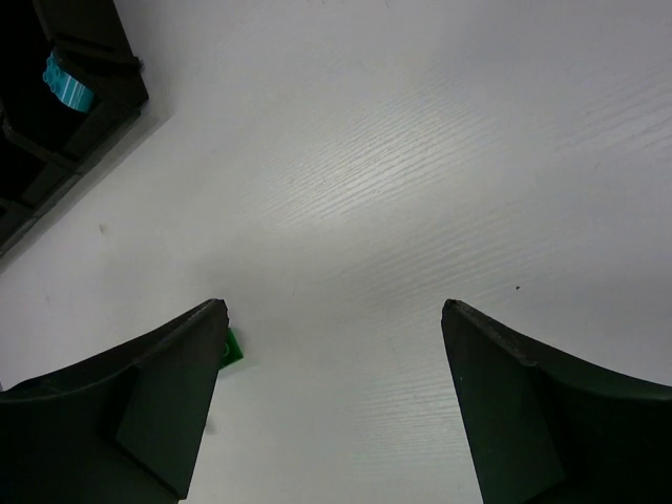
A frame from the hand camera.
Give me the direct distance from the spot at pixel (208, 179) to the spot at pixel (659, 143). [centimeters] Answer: about 31.2 centimeters
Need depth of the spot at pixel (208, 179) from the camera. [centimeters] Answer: about 36.1 centimeters
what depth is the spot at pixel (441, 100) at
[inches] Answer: about 9.7 inches
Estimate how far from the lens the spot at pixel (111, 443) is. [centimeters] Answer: about 7.6 centimeters
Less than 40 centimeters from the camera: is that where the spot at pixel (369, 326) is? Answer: yes
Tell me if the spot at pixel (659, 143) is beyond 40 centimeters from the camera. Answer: no
